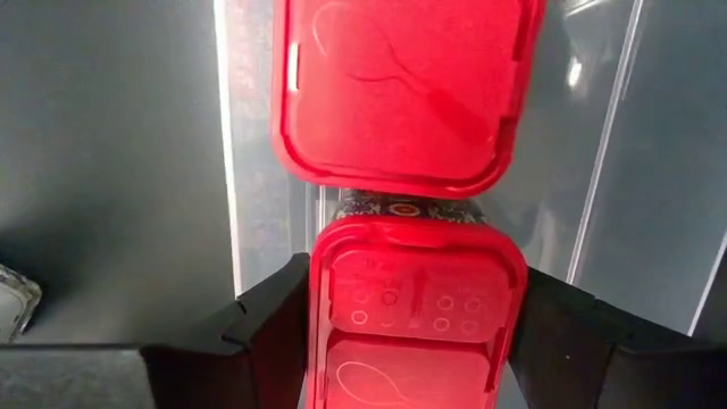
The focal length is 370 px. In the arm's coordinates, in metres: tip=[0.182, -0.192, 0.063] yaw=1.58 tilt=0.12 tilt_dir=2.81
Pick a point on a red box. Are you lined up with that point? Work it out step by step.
Red box: pixel (404, 330)
Where the gripper would land: (400, 271)
Error right in the picture ≈ -0.003 m
Error up in the picture ≈ -0.001 m
Picture right, in the arm's axes = (cos(yaw), sin(yaw)) = (cos(1.58), sin(1.58)) = (-0.009, 1.000)
Picture up, in the arm's axes = (-sin(yaw), cos(yaw)) = (-1.000, -0.009)
Move = error right · picture right + error up · picture up = -0.003 · (-0.009, 1.000) + (-0.001) · (-1.000, -0.009) = (0.001, -0.003) m
Target = tip + move = (0.182, -0.192) + (0.001, -0.003) = (0.183, -0.195) m
Distance to move = √(0.001² + (-0.003)²) = 0.003 m
Lined up (within 0.02 m)? 0.003 < 0.02, so yes
